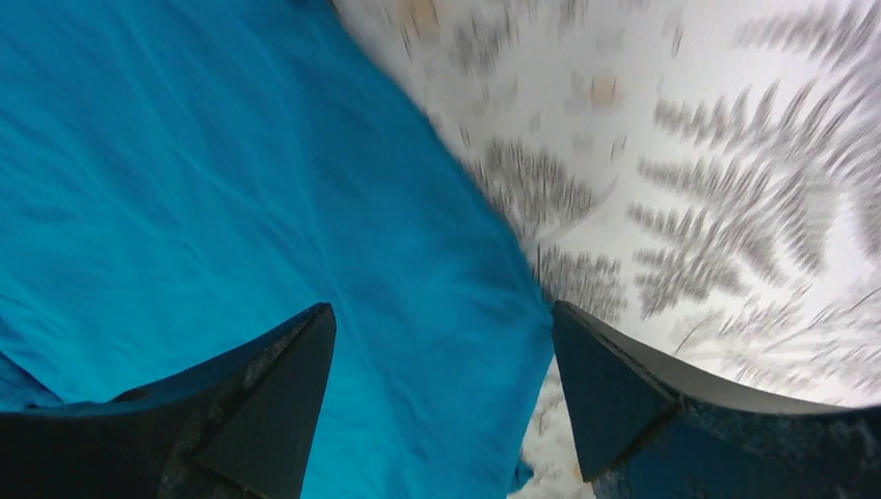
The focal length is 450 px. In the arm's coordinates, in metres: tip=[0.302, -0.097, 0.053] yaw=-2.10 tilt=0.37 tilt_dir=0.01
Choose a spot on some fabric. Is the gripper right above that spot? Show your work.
Fabric: pixel (237, 186)
Going straight down, the gripper lands at: (464, 242)
Gap right in the picture ≈ -0.099 m
Gap up in the picture ≈ 0.017 m
Picture right, in the arm's axes = (cos(yaw), sin(yaw)) = (cos(-2.10), sin(-2.10)) = (-0.505, -0.863)
Picture up, in the arm's axes = (-sin(yaw), cos(yaw)) = (0.863, -0.505)
Move = gap right · picture right + gap up · picture up = -0.099 · (-0.505, -0.863) + 0.017 · (0.863, -0.505) = (0.065, 0.077) m
Goal = tip + move = (0.302, -0.097) + (0.065, 0.077) = (0.367, -0.020) m
Length of the move = √(0.065² + 0.077²) = 0.101 m
Lined up (within 0.02 m)? 0.101 ≥ 0.02, so no
